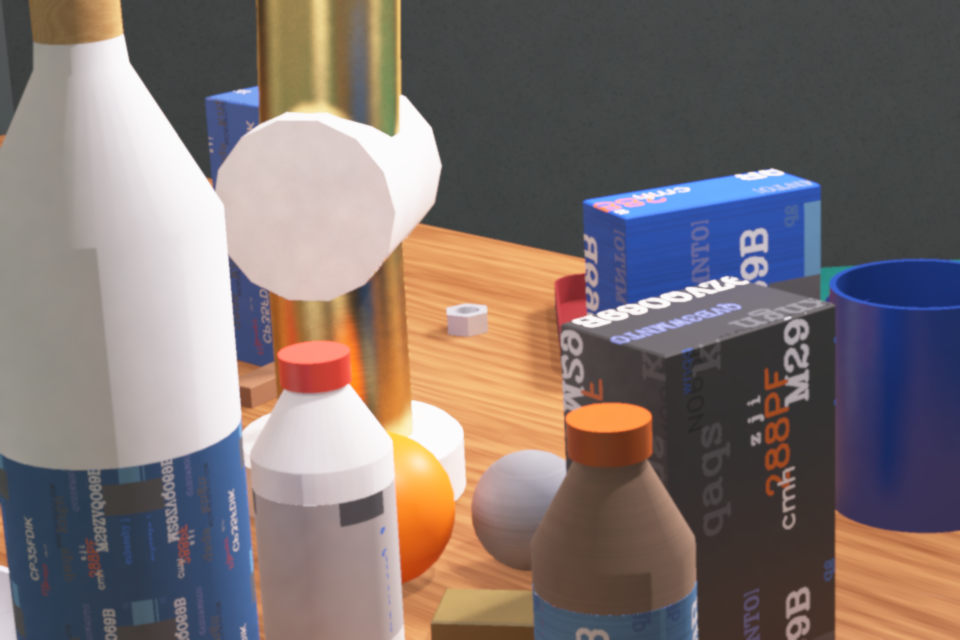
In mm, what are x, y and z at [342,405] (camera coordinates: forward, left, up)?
(896, 57, -35)

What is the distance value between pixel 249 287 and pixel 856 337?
17.27 inches

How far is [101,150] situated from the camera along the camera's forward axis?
0.720 metres

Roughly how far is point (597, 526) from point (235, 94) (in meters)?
0.636

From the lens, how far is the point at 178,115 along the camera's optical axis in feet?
11.839

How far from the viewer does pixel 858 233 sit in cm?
372.6

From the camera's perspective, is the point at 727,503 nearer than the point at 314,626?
Yes

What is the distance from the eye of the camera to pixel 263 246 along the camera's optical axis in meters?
1.042

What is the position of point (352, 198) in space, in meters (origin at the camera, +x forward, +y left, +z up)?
(1.026, 0.060, 0.058)

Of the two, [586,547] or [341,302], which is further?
[341,302]

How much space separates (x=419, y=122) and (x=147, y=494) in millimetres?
404

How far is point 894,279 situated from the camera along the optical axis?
1.093 meters

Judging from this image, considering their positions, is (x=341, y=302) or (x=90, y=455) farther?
(x=341, y=302)

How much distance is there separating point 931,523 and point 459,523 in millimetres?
231

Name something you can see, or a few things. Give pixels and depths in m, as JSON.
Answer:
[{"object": "ball", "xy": [515, 503], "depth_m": 0.992}]

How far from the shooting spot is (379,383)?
3.541 ft

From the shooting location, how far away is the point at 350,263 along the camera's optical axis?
3.399 feet

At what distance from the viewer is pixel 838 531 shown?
1.050 m
